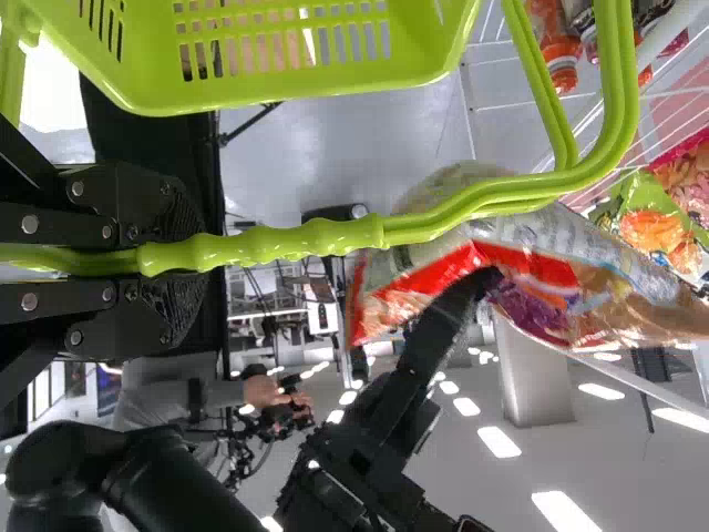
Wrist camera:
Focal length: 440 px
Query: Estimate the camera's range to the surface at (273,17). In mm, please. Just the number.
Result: 302
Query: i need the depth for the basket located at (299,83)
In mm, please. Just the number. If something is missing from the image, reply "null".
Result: 304
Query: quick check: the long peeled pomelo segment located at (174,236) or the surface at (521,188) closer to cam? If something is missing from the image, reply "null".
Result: null
